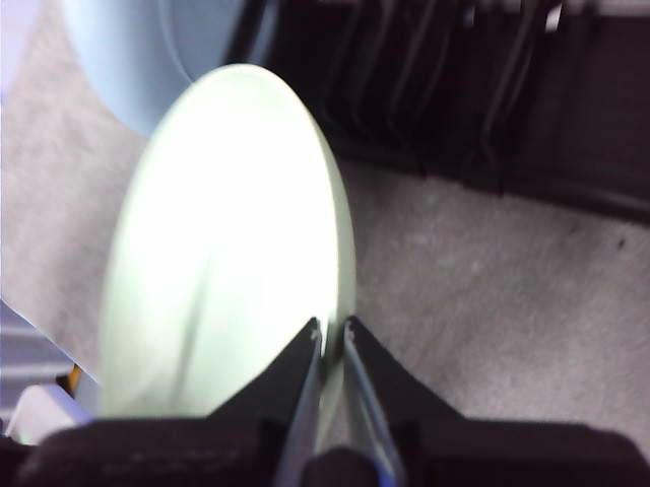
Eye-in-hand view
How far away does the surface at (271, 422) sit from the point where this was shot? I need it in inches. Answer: Maybe 2.5 in.
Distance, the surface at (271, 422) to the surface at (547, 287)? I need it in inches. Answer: The distance is about 9.4 in.
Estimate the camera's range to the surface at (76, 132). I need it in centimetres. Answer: It's about 58.6 cm away.
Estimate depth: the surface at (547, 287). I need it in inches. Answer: About 10.4 in.
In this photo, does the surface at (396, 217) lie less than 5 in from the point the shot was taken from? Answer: no
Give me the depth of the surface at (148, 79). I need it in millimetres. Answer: Roughly 268 mm from the viewpoint.
